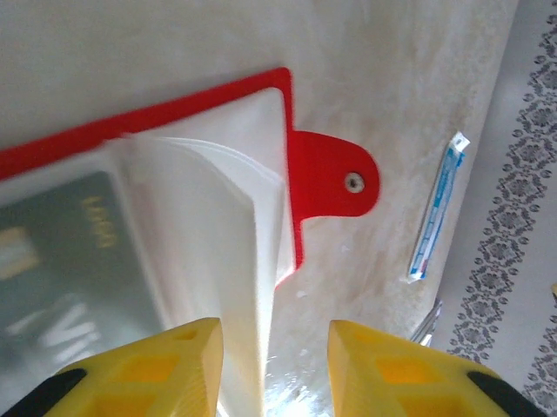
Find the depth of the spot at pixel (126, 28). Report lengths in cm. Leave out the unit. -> 9.2
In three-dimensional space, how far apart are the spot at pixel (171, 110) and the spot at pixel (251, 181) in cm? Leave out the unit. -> 4.1
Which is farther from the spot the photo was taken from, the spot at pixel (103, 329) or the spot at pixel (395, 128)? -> spot at pixel (395, 128)
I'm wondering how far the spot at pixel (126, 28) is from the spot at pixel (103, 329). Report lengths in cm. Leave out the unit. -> 8.5
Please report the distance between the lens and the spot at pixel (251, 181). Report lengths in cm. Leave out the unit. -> 13.3
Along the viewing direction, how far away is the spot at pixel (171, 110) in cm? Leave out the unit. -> 10.6
